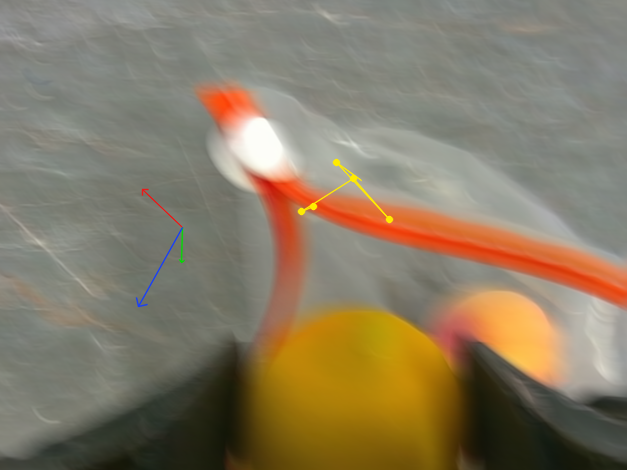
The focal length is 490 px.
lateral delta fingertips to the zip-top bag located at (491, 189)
right: 4.2 inches
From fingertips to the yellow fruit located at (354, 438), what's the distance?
around 1.6 inches
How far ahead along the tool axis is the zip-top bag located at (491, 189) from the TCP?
around 8.8 inches
